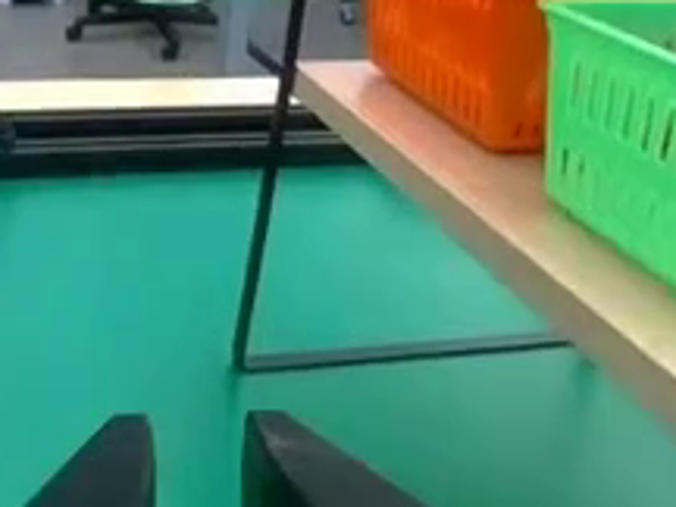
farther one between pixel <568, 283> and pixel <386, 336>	pixel <386, 336>
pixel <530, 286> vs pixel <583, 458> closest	pixel <530, 286>
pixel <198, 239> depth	58 centimetres
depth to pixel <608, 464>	47 centimetres
